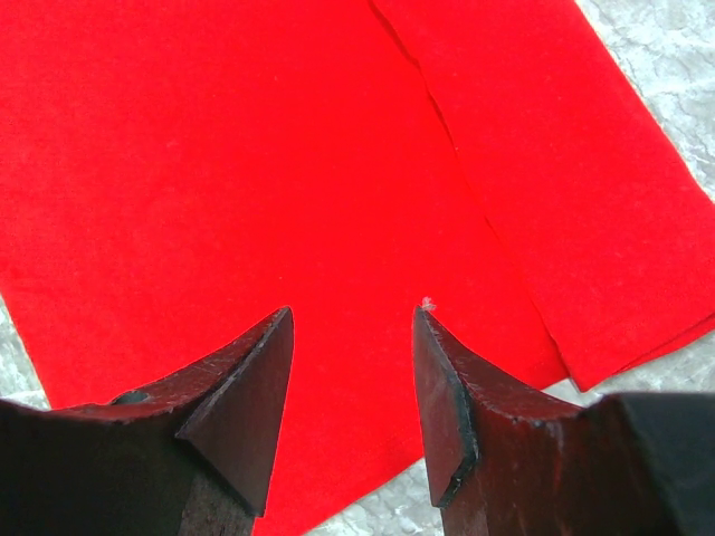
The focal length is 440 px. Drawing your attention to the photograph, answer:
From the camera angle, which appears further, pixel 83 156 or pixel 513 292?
pixel 83 156

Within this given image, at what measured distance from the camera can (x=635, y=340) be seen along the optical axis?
0.22 meters

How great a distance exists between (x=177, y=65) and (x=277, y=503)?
0.869 ft

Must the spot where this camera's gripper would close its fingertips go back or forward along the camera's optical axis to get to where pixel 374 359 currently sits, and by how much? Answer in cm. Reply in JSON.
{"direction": "forward", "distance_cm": 9.4}

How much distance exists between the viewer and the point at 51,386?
267 mm

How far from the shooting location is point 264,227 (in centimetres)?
25.3

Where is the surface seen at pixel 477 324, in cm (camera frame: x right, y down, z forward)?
(6.0, 3.2, 23.6)

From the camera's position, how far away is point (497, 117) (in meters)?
0.23

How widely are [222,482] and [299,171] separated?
0.20 meters

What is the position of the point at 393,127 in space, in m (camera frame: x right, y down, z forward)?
(0.016, -0.077, 0.246)

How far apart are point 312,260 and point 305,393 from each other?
0.07m

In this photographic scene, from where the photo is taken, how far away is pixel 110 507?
0.170 ft

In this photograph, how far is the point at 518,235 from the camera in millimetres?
233

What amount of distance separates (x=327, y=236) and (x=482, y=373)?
16.9cm

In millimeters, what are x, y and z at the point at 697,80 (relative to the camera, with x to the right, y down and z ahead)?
(174, -97, 228)

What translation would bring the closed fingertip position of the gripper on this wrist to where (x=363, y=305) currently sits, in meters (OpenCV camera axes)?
(0.004, 0.004, 0.095)

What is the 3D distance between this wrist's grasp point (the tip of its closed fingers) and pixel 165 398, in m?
0.08

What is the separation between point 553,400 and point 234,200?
220 mm

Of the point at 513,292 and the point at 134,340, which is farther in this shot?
the point at 134,340

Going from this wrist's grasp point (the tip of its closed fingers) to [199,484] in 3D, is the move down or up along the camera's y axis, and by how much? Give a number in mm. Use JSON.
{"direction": "down", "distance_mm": 16}

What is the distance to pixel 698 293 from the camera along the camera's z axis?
0.711 ft

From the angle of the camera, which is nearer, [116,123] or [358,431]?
[358,431]

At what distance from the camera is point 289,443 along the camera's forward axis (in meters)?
0.25

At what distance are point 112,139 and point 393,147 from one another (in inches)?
6.84

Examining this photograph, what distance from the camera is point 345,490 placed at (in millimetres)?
243
